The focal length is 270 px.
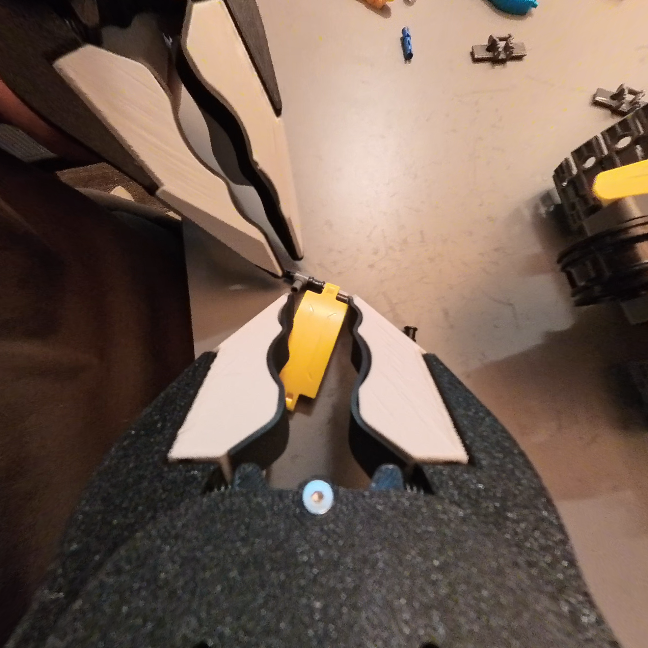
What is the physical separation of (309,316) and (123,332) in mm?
102

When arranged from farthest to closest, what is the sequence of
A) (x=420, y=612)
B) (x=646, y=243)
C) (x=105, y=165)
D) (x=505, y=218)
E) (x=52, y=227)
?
(x=105, y=165), (x=505, y=218), (x=52, y=227), (x=646, y=243), (x=420, y=612)

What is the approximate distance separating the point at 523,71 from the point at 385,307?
208mm

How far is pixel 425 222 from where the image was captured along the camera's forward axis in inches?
6.64

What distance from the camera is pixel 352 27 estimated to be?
204 millimetres

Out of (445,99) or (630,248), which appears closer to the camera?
(630,248)

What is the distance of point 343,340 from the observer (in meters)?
0.152

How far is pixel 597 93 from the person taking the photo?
188 millimetres

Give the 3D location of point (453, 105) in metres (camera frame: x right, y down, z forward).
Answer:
(0.090, -0.152, 0.189)

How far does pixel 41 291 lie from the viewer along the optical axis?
5.17 inches

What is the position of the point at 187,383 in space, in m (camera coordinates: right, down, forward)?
(-0.041, 0.018, 0.082)

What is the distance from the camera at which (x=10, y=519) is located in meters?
0.106

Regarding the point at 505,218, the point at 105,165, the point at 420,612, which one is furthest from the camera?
the point at 105,165

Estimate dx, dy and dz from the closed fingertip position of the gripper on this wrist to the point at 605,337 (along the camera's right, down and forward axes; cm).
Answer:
(15.8, 2.2, 0.0)

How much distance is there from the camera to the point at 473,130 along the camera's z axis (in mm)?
184

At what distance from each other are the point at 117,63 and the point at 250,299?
0.102 metres

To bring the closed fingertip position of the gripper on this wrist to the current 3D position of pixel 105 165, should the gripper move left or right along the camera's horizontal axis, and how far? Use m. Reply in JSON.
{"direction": "left", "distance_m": 0.802}

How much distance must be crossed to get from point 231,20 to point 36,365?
0.167 m

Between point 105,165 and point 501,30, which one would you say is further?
point 105,165

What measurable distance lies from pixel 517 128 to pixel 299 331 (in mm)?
204

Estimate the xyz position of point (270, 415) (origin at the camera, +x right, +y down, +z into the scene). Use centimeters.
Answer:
(-1.4, 2.4, 7.2)

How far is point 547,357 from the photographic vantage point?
150 mm

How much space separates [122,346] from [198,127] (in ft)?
0.495

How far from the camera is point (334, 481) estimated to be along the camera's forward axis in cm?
13.6

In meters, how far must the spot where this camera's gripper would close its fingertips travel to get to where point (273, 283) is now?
0.032

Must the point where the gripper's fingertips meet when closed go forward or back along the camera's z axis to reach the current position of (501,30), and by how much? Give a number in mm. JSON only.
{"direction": "forward", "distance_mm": 52}

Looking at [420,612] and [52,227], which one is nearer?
[420,612]
